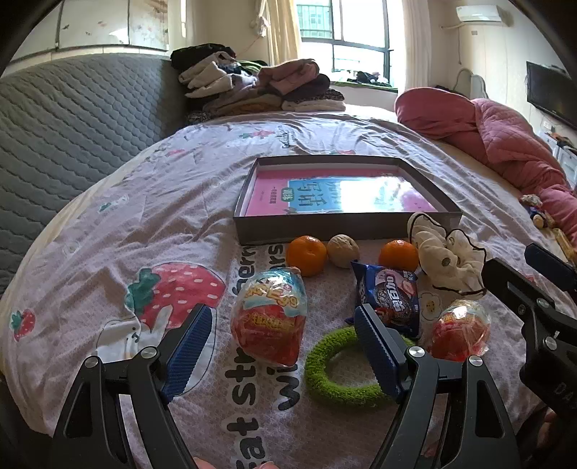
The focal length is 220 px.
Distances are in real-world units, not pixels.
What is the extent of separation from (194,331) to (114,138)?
0.92m

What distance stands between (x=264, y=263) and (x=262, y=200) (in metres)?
0.13

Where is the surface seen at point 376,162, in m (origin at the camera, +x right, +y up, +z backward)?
(0.188, 0.175, -0.409)

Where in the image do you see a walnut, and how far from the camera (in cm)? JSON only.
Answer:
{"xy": [342, 249], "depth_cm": 20.2}

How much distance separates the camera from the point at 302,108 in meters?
1.08

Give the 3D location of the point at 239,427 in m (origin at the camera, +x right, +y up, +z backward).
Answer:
(-0.030, -0.121, -0.111)

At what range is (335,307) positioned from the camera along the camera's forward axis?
0.602 feet

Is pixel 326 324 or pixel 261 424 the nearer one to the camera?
pixel 261 424

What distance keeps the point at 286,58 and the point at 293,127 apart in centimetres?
207.6

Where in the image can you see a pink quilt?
[505,144]

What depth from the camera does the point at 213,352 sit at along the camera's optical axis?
153mm

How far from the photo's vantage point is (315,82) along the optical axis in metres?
1.02

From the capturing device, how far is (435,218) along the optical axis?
23.3 cm

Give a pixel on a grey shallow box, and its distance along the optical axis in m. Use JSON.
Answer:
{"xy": [325, 231], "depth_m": 0.246}

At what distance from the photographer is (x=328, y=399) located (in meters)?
0.11

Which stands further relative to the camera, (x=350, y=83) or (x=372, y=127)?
(x=350, y=83)

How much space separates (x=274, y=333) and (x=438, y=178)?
0.46 metres

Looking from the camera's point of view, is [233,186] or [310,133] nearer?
[233,186]

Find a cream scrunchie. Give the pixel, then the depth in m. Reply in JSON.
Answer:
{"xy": [447, 260], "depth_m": 0.155}

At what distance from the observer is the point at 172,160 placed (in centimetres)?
52.4

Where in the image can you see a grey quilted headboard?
(73,119)

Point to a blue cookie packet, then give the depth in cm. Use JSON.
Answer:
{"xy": [391, 296], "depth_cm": 16.1}

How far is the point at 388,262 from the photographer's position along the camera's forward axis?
19.3 centimetres
